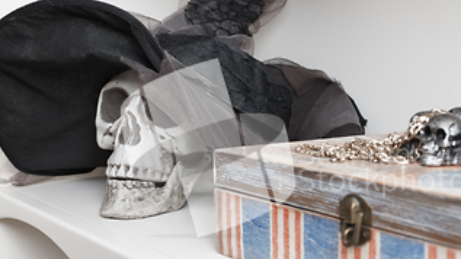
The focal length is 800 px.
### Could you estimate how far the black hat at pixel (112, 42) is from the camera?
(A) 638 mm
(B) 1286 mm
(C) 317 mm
A

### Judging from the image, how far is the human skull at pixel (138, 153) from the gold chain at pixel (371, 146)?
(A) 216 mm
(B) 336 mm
A

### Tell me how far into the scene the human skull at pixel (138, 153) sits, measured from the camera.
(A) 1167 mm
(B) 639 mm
B

